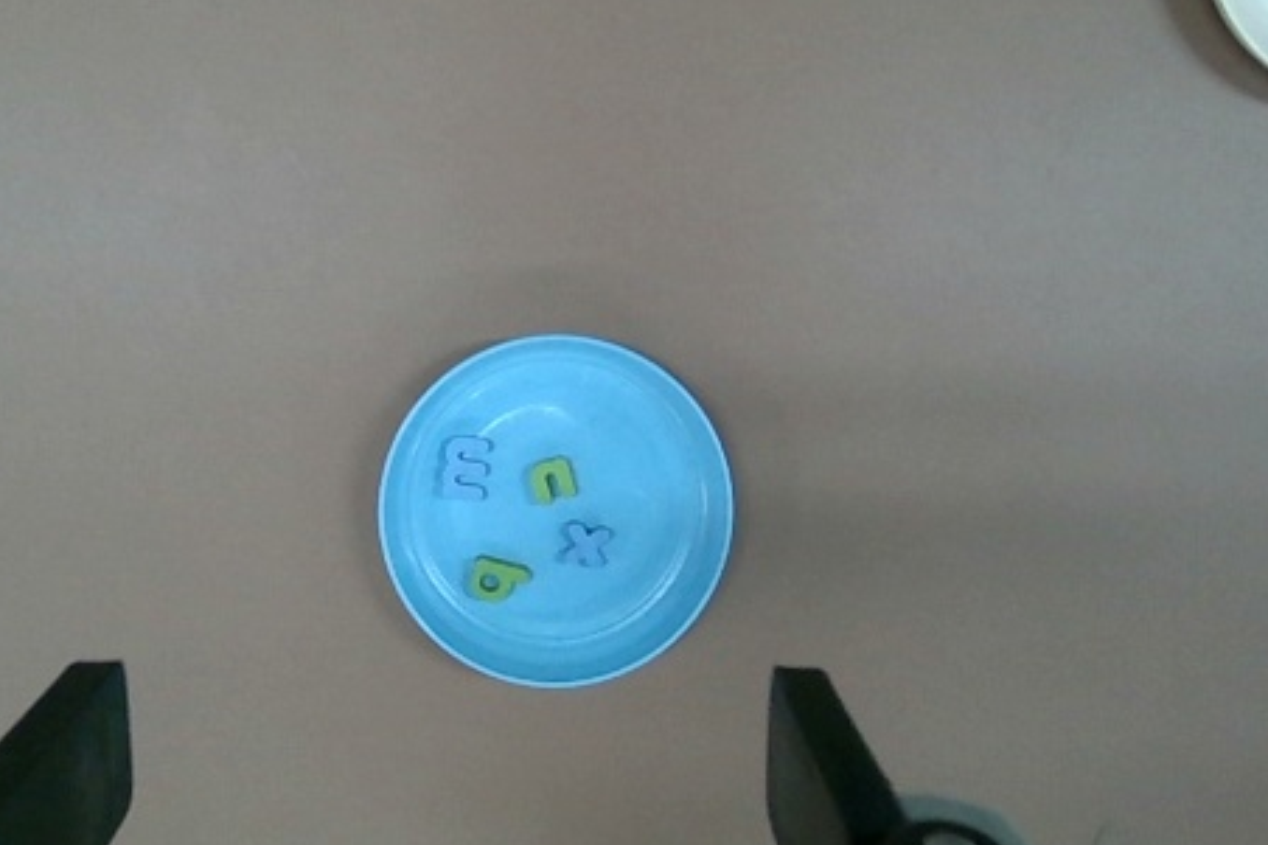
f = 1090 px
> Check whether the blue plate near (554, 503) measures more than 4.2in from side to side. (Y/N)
Y
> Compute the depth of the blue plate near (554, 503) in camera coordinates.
63.0cm
